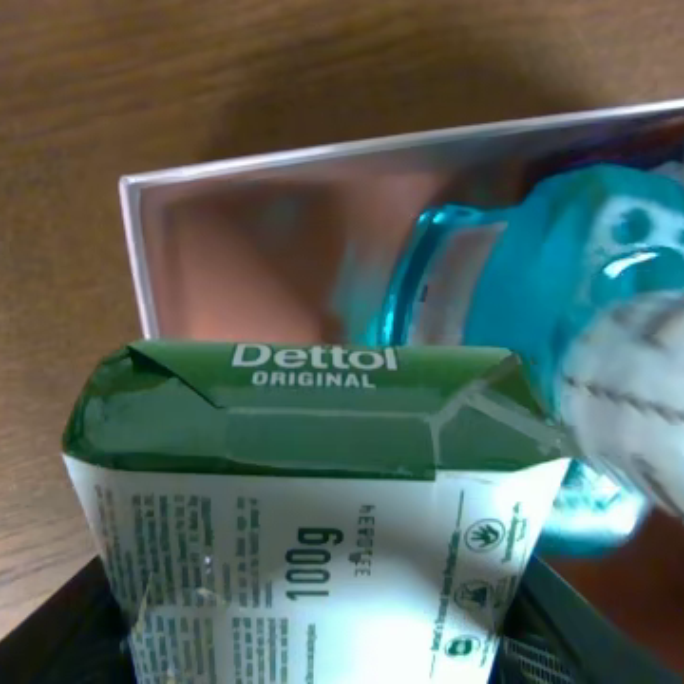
Input: does the tool need to go right to center on the blue mouthwash bottle
Yes or no?
Output: yes
Input: I'm teleoperating. How do I nudge the gripper in its own frame to get to the green-white packet?
Output: right: 0 mm, up: 33 mm, back: 22 mm
Input: Using the camera on the wrist, should the hand be nudged up or down to point right at the blue mouthwash bottle?
Output: up
